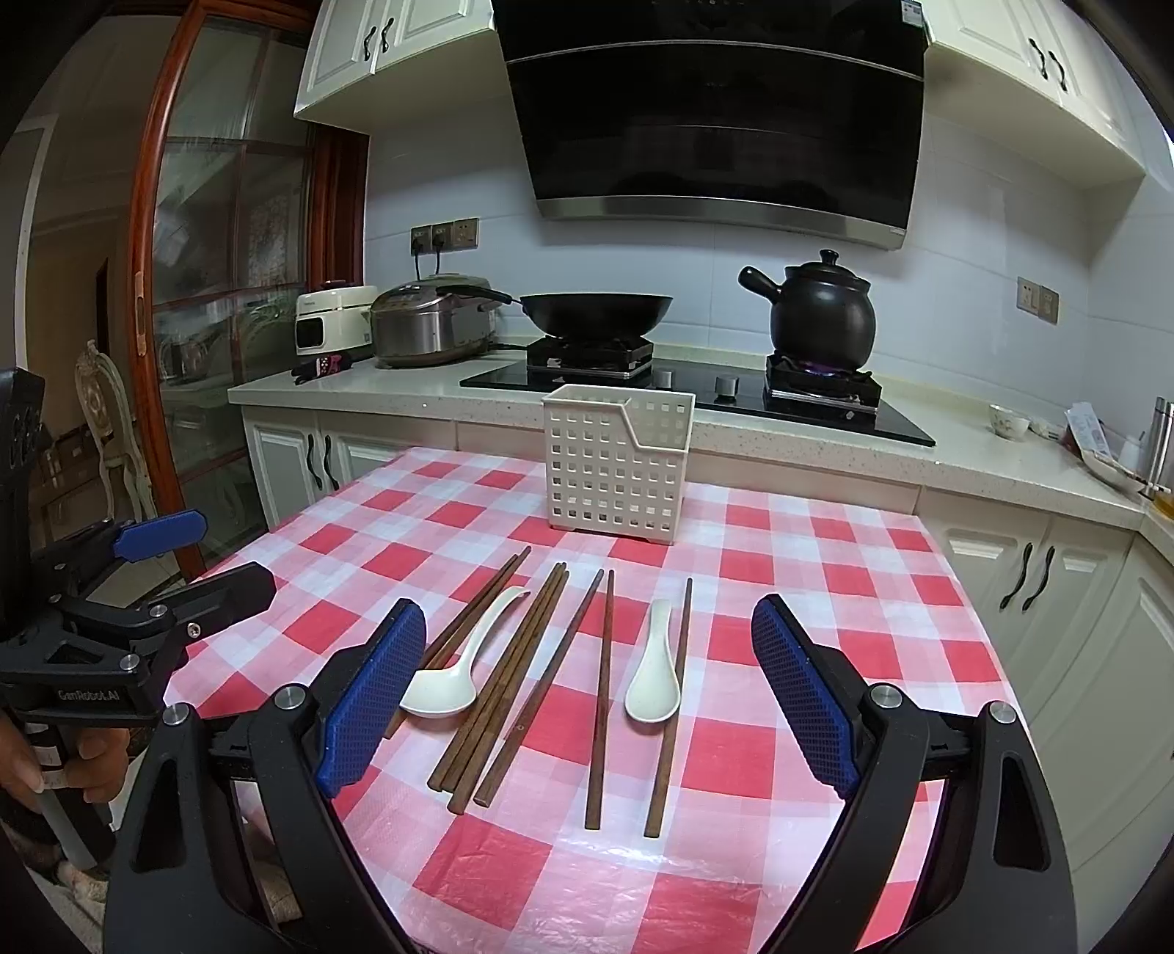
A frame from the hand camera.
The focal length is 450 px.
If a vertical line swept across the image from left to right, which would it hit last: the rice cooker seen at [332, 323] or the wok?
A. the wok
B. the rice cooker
A. the wok

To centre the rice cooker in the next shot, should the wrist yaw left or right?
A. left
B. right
A. left

